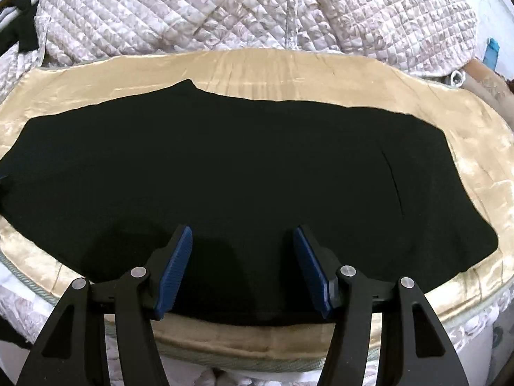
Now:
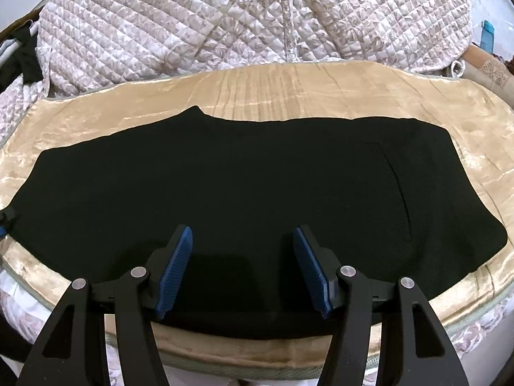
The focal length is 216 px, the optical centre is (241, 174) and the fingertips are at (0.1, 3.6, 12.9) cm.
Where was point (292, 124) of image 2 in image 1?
[287, 106]
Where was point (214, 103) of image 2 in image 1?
[208, 80]
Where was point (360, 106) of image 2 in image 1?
[357, 97]
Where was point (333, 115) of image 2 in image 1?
[329, 101]
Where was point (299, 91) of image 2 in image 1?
[295, 76]
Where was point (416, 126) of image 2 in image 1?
[412, 122]
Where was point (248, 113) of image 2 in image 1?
[242, 91]
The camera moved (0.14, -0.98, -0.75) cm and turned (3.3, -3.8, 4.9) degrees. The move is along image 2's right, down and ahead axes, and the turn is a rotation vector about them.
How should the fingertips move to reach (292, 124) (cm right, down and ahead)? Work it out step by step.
Same point in image 1: (287, 106)
Lens distortion: too large to triangulate
Depth: about 20.8 cm
Right of the camera: about 5.1 cm
Down from the camera: about -5.0 cm
From the fingertips = (right, down, depth) - fingertips = (5.1, -5.0, 20.8) - (0.1, 3.6, 12.9) = (5.0, -8.6, 7.9) cm
Between the fingers? no
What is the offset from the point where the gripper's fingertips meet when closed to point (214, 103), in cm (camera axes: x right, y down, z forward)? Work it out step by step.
Same point in image 1: (208, 80)
Lens distortion: small
Without the rotation = (208, 80) rotated by (-3.3, 3.8, -4.9) degrees = (216, 98)
Shift in y = 98 - 103 = -5 px, too small to triangulate
Depth: about 29.9 cm
Right of the camera: about -3.9 cm
Down from the camera: about -10.4 cm
From the fingertips = (right, down, depth) - fingertips = (-3.9, -10.4, 29.9) - (0.1, 3.6, 12.9) = (-4.0, -14.0, 17.0) cm
Between the fingers? no
